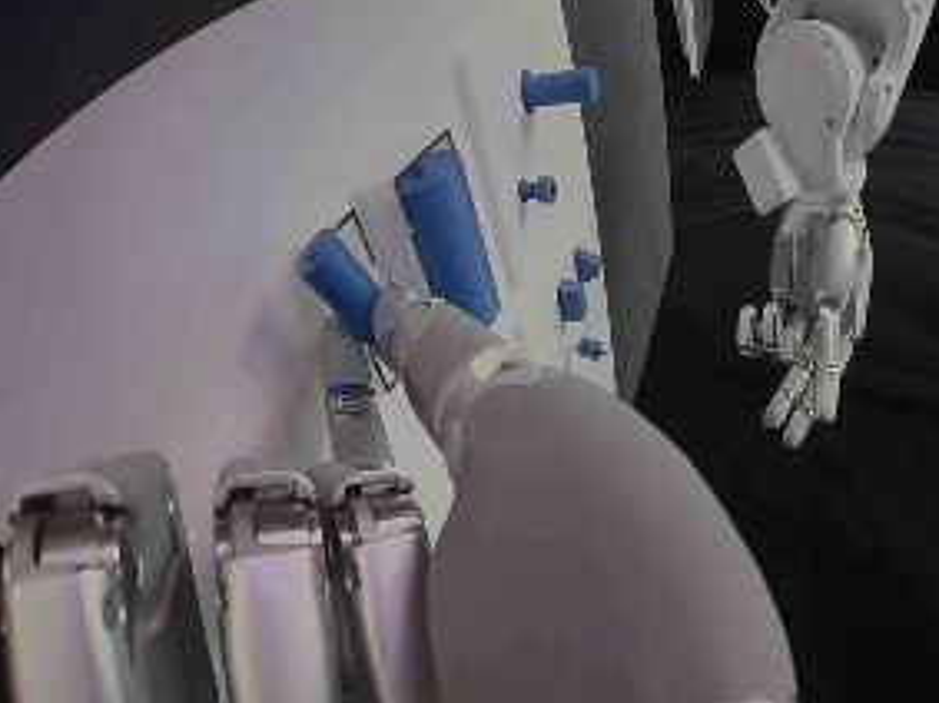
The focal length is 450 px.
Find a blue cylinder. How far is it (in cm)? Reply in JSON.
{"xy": [439, 200], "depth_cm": 15.6}
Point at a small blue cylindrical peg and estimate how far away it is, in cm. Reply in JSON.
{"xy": [575, 84], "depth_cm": 21.4}
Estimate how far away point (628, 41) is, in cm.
43.8
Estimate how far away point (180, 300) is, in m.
0.112
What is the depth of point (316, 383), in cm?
15.6
